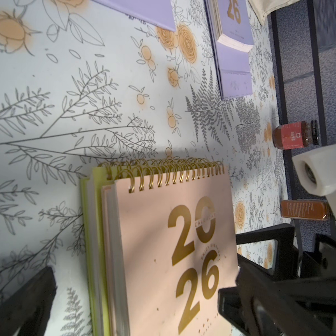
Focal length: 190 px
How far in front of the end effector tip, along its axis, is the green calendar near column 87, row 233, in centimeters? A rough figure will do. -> 2 cm or so.
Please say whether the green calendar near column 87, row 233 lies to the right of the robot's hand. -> no
